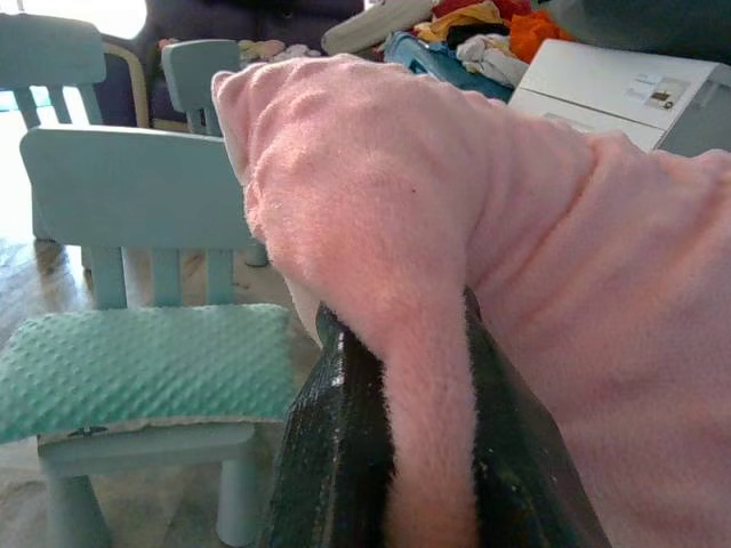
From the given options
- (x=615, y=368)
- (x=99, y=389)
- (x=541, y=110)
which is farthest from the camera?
(x=541, y=110)

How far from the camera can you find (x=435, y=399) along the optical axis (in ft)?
0.191

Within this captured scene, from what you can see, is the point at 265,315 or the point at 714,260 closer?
the point at 714,260

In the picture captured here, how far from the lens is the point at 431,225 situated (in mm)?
70

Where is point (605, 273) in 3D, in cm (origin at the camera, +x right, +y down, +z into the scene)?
(5.3, 0.0, 10.6)

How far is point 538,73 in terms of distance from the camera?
951mm

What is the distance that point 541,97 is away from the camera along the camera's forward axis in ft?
3.072

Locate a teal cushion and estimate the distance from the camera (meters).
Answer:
[138, 367], 0.651 meters

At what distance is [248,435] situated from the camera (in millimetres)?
694

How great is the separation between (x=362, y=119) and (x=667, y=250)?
0.075 meters

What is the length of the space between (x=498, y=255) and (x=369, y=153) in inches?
1.77

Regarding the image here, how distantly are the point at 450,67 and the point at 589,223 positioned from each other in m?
1.159

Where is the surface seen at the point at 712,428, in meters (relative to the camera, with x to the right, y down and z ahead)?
(0.064, 0.029, 0.088)

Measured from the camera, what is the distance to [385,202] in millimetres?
69

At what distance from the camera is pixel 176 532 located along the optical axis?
846 millimetres

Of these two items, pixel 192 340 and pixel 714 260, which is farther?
pixel 192 340

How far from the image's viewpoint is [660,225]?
0.363 feet

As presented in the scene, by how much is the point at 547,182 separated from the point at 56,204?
785 millimetres
